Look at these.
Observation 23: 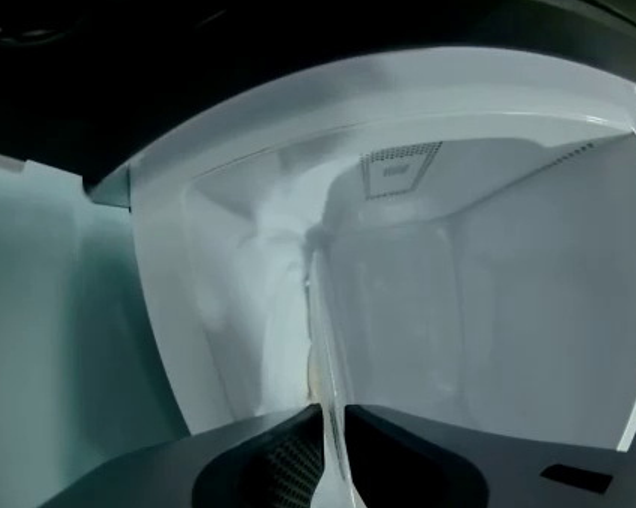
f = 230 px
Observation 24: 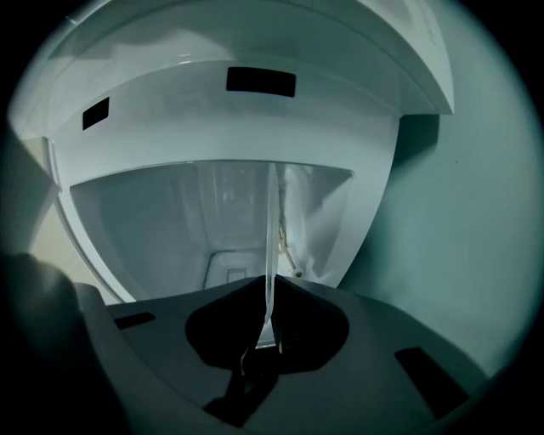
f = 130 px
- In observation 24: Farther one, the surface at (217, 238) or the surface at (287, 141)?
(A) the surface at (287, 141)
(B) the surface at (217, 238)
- B
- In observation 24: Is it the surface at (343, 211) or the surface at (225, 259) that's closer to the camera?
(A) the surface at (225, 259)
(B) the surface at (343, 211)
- B
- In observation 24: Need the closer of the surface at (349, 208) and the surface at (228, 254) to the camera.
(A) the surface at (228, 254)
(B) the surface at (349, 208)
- B
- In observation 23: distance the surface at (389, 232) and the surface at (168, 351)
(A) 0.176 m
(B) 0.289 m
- B
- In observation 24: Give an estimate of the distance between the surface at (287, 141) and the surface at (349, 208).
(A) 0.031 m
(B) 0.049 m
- B
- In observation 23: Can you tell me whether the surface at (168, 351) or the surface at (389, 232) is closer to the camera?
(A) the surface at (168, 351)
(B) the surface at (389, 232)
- A
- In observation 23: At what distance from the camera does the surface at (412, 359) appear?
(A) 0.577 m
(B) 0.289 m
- B
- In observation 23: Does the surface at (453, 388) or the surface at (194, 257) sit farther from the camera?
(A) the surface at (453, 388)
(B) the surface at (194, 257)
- A
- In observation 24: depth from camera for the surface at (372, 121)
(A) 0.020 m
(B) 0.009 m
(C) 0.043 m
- C
